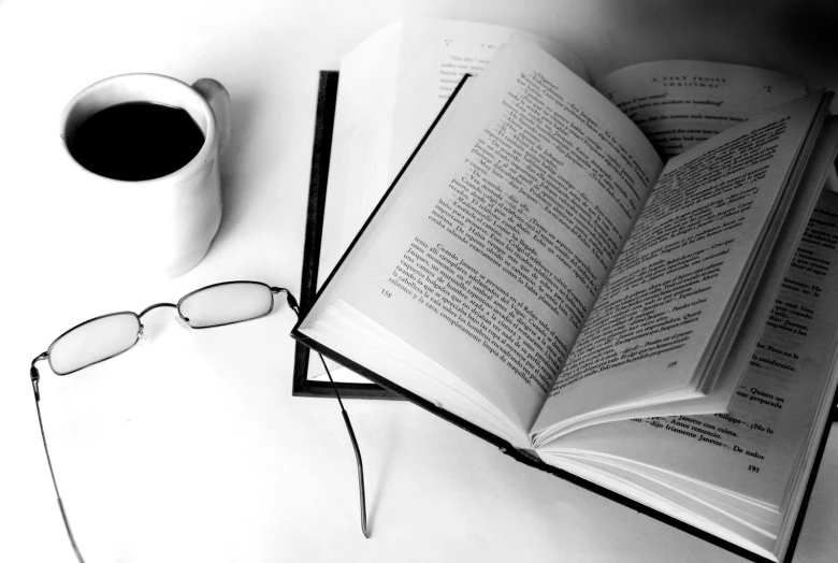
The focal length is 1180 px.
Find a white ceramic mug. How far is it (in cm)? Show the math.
Position in the image: (154, 203)
Edge pixels: (134, 274), (167, 76)
Span in the image = sqrt((167 - 134)^2 + (274 - 76)^2) = 201 px
Real span ≈ 9.4 cm
Distance from the camera = focal length * real span / span in the image = 1180 * 9.4 / 201 = 55.2 cm
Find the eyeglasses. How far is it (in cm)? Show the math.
Position in the image: (129, 333)
Edge pixels: (32, 362), (322, 359)
Span in the image = sqrt((322 - 32)^2 + (362 - 359)^2) = 290 px
Real span ≈ 14.4 cm
Distance from the camera = focal length * real span / span in the image = 1180 * 14.4 / 290 = 58.6 cm
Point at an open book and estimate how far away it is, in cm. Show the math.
Position in the image: (468, 48)
Edge pixels: (335, 130), (799, 78)
Span in the image = sqrt((799 - 335)^2 + (130 - 78)^2) = 467 px
Real span ≈ 25.1 cm
Distance from the camera = focal length * real span / span in the image = 1180 * 25.1 / 467 = 63.4 cm
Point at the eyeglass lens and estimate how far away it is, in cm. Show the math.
Position in the image: (226, 304)
Edge pixels: (178, 311), (273, 297)
Span in the image = sqrt((273 - 178)^2 + (311 - 297)^2) = 96 px
Real span ≈ 4.8 cm
Distance from the camera = focal length * real span / span in the image = 1180 * 4.8 / 96 = 59.0 cm
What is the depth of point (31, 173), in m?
0.631
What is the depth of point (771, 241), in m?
0.509
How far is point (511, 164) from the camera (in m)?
0.562
